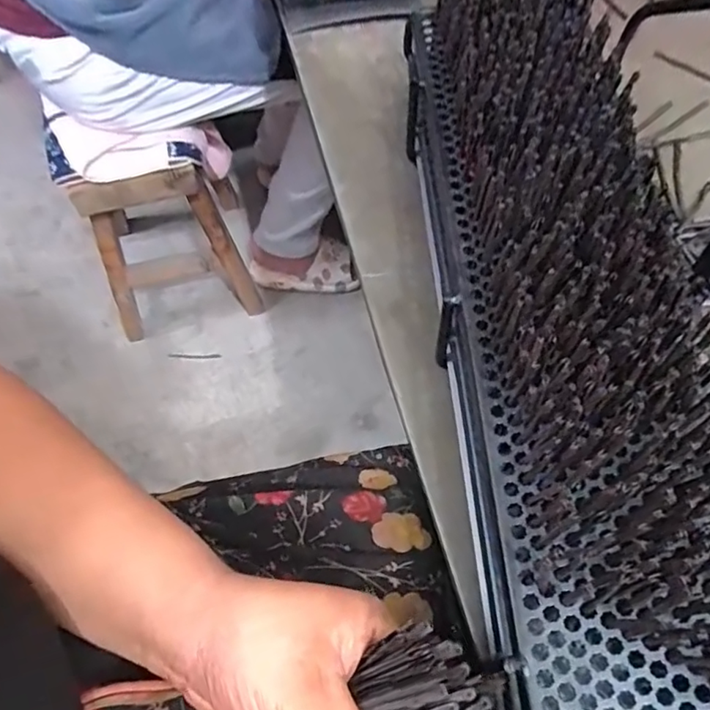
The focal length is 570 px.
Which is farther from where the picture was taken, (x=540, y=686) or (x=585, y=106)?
(x=585, y=106)

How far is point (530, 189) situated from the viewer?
36.9 cm

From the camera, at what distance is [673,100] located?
0.596 metres

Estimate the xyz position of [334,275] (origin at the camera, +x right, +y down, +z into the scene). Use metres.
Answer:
(-0.038, -0.132, 1.112)

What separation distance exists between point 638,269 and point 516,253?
0.220 ft

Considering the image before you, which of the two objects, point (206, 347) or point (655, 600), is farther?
point (206, 347)

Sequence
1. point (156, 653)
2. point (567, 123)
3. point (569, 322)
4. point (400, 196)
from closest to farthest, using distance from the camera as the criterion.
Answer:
1. point (156, 653)
2. point (569, 322)
3. point (567, 123)
4. point (400, 196)

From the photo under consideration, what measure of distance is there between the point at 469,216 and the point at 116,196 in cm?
58.6

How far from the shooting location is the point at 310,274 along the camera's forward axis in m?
1.111

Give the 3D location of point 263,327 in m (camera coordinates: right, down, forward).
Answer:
(-0.170, -0.036, 1.090)

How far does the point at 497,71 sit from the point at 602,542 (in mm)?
326

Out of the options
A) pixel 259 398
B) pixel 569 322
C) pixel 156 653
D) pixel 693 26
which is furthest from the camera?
pixel 259 398

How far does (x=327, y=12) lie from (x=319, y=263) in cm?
46.8

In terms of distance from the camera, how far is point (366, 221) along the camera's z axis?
0.530 metres

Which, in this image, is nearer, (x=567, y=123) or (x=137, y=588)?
(x=137, y=588)

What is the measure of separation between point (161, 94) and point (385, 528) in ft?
2.040

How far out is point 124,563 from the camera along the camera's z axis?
23.5 cm

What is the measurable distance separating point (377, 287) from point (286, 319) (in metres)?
0.638

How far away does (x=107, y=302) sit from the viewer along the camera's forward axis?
3.646 ft

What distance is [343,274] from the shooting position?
3.657 feet

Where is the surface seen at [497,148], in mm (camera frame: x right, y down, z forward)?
(91, -124, 393)

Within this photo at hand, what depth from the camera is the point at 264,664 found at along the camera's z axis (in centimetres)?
20.1

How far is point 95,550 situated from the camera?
0.239 metres
